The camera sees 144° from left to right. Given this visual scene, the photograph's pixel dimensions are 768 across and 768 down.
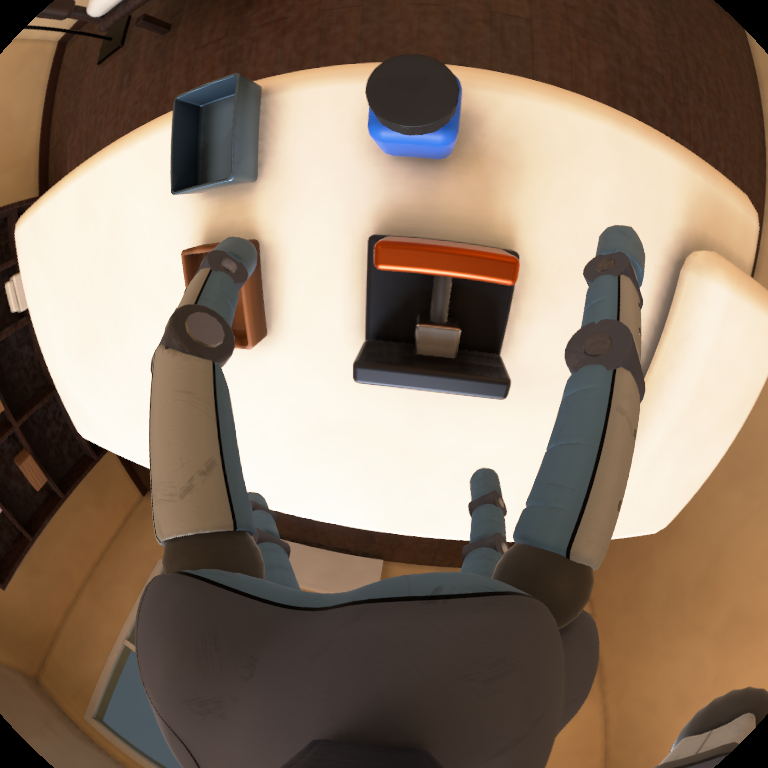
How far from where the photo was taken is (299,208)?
336 mm

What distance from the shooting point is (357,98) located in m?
0.251

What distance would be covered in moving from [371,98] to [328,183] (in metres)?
0.161

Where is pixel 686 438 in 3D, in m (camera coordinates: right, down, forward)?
(0.484, 0.087, 0.310)

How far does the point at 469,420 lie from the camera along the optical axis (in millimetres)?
470

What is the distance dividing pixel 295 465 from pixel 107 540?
325.1cm

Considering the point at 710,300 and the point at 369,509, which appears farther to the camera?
the point at 369,509

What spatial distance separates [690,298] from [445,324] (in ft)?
1.147

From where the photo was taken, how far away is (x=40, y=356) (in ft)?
3.631

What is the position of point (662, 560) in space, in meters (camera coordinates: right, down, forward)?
(1.879, 1.191, 1.187)

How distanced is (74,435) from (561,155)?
3.006 metres

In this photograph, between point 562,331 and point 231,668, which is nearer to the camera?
point 231,668

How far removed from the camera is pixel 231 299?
0.254 ft

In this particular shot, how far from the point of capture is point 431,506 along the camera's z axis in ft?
1.963

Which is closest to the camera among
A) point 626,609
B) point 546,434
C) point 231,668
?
point 231,668

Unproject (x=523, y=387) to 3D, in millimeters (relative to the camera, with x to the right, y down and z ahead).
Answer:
(209, 5, 425)

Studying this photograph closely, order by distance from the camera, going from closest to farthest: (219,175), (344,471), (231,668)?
(231,668), (219,175), (344,471)

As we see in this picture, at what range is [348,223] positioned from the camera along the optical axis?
0.341 metres

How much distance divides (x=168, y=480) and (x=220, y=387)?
0.023m

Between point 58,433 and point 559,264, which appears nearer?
point 559,264

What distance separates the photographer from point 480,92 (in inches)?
8.94

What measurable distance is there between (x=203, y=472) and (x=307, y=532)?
2.568 metres

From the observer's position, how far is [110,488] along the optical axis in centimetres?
204.4
